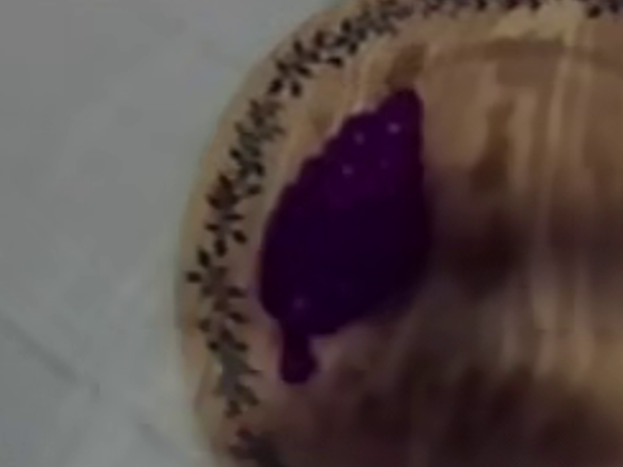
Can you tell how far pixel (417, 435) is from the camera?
Approx. 42.2 cm

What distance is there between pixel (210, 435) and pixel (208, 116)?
Approx. 15.6 cm

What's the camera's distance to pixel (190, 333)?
Approx. 45.8 cm

